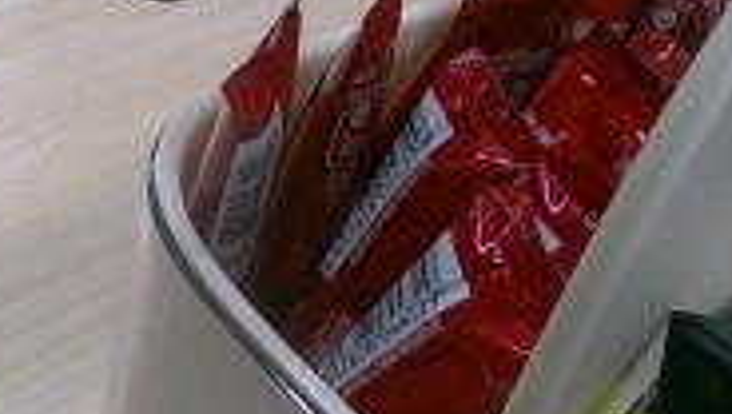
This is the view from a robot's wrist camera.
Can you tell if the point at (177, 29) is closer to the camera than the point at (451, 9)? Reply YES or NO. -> NO
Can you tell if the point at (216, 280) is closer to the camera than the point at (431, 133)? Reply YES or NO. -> YES
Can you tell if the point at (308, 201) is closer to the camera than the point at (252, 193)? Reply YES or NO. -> NO
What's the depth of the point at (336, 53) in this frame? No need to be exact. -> around 0.14 meters
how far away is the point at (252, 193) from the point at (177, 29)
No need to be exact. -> around 0.31 meters
